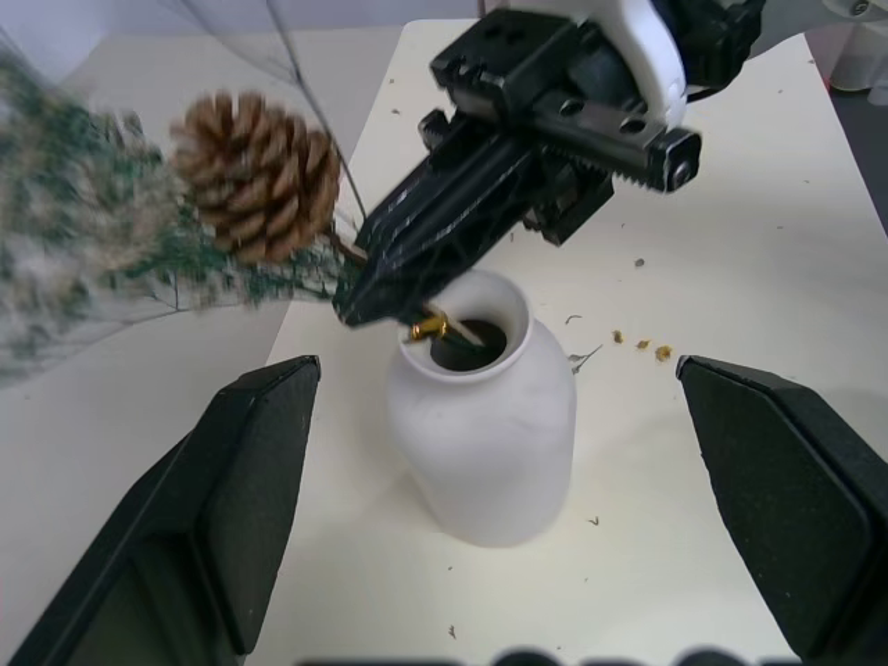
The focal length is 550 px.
Grasp planning: width of the pine cone @ x=260, y=172? In centimeters, please. Digits only.
3.6
